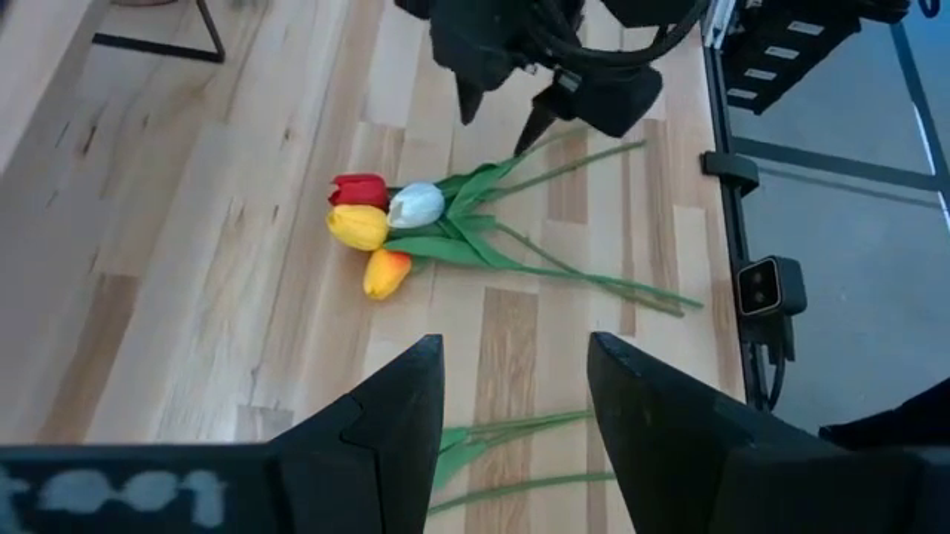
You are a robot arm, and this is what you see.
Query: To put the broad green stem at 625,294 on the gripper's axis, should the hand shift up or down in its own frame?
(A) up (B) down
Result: (B) down
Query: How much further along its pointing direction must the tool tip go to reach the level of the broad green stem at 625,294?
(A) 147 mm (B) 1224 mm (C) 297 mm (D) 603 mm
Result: (C) 297 mm
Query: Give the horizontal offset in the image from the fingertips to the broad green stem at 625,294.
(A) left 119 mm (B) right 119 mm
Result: (B) right 119 mm
